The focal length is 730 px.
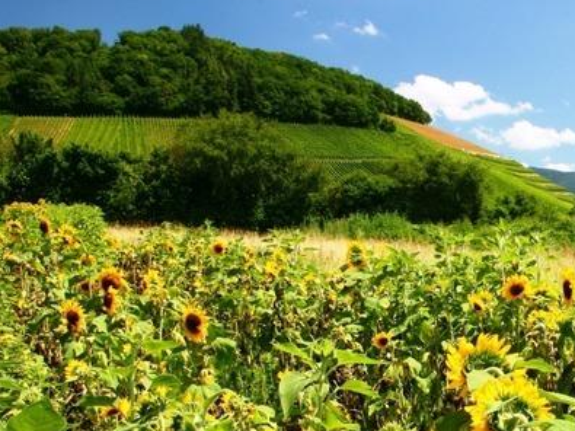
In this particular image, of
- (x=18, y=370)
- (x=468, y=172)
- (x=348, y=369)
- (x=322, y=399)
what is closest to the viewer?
(x=322, y=399)

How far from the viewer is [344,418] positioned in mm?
2865

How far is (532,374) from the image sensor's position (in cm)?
327

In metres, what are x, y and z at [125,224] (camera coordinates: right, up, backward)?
(-8.22, -0.48, -37.93)

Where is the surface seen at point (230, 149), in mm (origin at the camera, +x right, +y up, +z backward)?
(-3390, 3977, -44335)

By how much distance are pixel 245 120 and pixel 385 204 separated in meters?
11.3

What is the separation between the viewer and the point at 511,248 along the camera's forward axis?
4628 mm

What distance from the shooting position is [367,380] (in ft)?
14.1

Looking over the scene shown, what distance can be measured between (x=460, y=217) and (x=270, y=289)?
38.0 m

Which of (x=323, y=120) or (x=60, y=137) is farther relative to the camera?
(x=323, y=120)

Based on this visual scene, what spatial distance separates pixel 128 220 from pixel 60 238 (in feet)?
109

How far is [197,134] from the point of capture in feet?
151

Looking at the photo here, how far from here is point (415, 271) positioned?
486cm

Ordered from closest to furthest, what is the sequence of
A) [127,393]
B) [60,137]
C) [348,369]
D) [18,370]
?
[127,393] < [18,370] < [348,369] < [60,137]

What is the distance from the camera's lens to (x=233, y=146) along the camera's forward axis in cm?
4458

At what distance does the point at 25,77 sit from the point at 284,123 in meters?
24.3

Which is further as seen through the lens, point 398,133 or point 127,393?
point 398,133

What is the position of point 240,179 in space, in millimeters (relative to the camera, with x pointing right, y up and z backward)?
(-2752, 2121, -43859)

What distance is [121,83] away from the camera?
7144cm

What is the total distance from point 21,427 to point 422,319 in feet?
10.2

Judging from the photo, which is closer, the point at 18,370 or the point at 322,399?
the point at 322,399

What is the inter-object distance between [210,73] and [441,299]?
72503 mm

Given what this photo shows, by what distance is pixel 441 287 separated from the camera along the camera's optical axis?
4.34 metres
